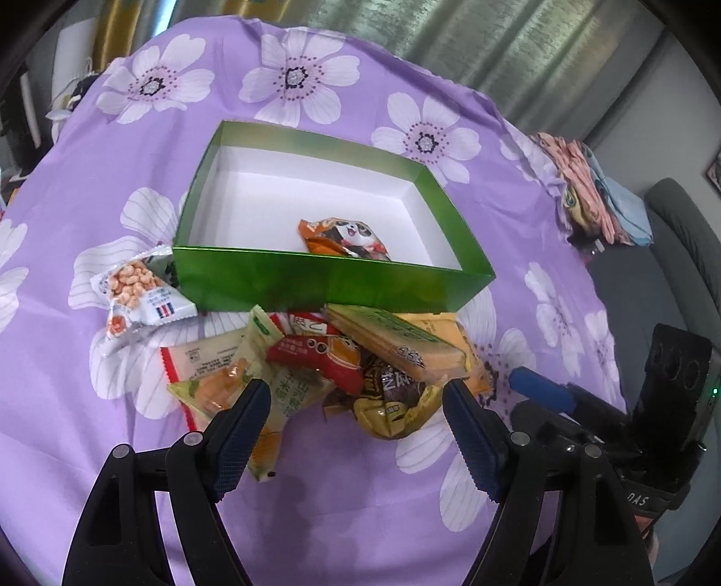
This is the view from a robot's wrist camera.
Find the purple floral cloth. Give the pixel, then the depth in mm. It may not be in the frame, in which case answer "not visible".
[541, 316], 391 mm
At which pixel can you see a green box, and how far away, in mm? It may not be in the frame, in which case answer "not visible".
[325, 280], 192 mm
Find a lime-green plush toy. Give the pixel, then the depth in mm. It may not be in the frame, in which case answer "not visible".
not visible
